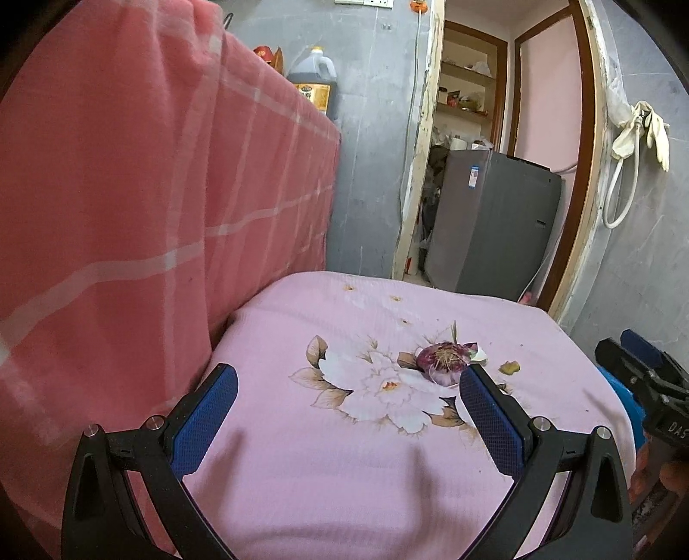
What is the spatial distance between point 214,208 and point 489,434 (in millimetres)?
195

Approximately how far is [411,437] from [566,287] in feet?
3.41

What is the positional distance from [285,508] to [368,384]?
114mm

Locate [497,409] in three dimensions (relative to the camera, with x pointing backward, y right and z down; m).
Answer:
(-0.073, 0.051, 0.040)

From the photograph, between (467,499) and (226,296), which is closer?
(467,499)

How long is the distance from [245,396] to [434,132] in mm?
1978

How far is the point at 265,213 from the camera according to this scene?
25.3 cm

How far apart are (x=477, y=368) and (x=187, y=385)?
0.19 metres

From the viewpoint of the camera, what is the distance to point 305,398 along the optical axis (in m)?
0.17

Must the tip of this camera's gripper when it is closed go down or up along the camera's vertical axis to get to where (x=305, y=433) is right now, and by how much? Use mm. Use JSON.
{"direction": "down", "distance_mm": 53}

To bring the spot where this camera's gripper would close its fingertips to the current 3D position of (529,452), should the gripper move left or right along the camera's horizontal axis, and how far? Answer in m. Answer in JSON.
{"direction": "right", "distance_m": 0.054}

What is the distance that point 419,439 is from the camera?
0.15 m

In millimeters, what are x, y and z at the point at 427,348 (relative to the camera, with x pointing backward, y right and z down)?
(-237, 76, 54)

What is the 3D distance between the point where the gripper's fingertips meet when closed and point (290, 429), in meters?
0.06

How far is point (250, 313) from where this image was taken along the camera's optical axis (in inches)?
9.85

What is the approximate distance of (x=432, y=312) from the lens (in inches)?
12.74

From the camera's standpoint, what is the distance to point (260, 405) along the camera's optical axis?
160 mm

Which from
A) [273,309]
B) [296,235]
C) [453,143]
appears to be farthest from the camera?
[453,143]

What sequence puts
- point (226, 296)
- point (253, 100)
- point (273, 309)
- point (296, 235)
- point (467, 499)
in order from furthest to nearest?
point (296, 235), point (273, 309), point (226, 296), point (253, 100), point (467, 499)

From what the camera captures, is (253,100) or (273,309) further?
(273,309)

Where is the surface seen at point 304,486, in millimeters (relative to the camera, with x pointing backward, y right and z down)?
(-113, -23, 106)

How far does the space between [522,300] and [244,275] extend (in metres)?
1.35

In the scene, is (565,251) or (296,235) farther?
(565,251)

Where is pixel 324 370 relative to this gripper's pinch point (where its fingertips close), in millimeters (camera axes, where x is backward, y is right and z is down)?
(-68, -17, 27)

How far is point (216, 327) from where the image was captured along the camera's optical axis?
234 millimetres

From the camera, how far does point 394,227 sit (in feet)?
2.41

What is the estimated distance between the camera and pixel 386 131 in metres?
0.61
